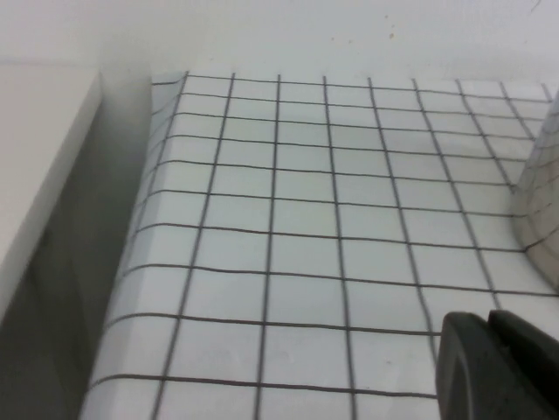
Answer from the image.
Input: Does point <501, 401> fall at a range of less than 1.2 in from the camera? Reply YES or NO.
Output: NO.
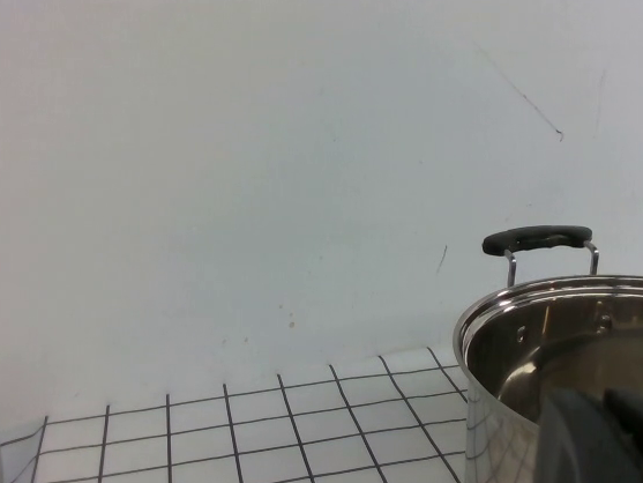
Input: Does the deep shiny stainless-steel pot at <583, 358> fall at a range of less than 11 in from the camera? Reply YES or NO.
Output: NO.
